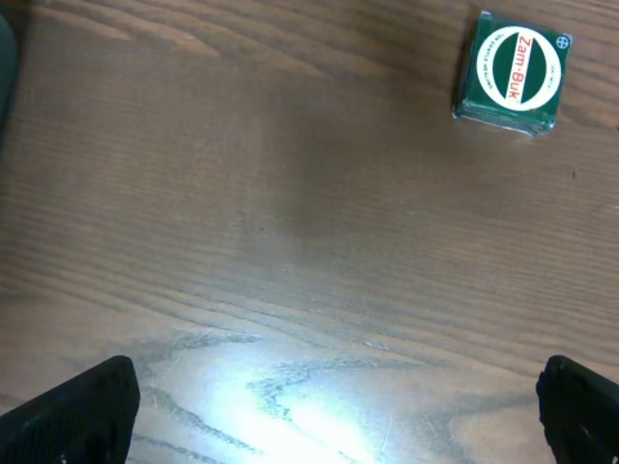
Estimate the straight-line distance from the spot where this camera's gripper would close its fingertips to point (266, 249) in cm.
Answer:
19.2

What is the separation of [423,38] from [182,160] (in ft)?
0.616

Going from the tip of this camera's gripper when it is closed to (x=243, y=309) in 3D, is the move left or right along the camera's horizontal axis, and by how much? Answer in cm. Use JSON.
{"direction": "left", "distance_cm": 4.8}

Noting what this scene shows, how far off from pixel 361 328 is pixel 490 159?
0.478 ft

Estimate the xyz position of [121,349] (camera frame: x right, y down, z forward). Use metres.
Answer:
(-0.123, 0.078, 0.281)

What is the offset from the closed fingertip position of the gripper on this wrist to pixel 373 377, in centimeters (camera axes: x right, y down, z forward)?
(3.7, 6.2, 17.9)

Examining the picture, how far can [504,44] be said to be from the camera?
26.1 centimetres

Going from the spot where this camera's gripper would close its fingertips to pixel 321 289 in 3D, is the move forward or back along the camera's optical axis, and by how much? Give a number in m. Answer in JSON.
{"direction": "forward", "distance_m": 0.185}

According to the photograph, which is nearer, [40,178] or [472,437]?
[472,437]

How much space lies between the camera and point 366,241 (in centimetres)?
28.1

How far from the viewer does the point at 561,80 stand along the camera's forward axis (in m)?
0.259

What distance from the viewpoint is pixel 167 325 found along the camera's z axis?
0.281 meters

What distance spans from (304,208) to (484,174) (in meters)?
0.125

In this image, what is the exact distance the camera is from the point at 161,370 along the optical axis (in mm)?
280

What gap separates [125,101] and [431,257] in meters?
0.234

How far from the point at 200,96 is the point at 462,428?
28.5 centimetres

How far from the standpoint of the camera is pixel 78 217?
0.289m

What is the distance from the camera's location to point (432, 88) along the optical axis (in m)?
0.286

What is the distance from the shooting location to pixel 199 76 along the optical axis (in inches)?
11.53

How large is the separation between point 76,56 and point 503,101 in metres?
0.288

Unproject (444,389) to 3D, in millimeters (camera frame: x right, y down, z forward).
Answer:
(90, 105, 272)

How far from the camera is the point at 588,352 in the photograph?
27.0 centimetres

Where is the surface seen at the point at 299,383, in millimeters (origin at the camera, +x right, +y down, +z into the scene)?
(-6, 100, 276)
